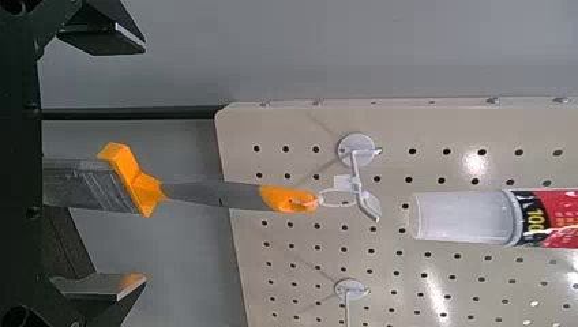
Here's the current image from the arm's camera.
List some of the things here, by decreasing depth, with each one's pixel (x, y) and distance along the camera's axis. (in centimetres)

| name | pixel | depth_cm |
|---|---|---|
| beige pegboard | [291, 266] | 34.4 |
| white metal hook | [348, 290] | 33.8 |
| black metal rod | [186, 112] | 29.1 |
| white metal hook | [356, 151] | 26.5 |
| orange and gray tool | [115, 181] | 21.7 |
| red and white tube | [545, 218] | 16.2 |

